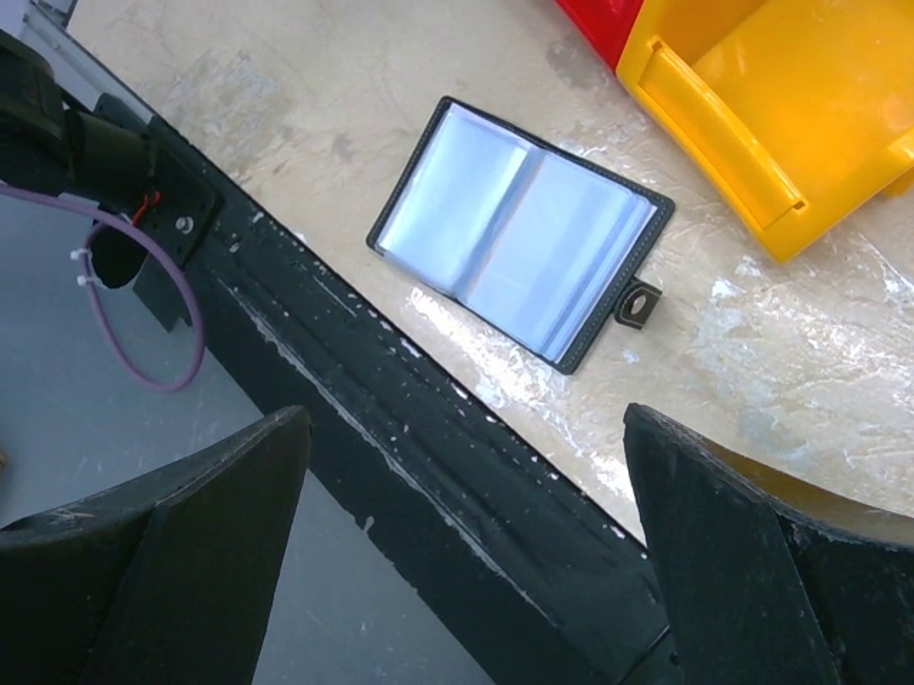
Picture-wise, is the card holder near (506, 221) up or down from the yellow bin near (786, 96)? Down
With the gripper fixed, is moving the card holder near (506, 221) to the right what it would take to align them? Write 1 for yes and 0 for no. 0
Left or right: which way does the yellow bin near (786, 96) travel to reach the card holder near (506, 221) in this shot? Left
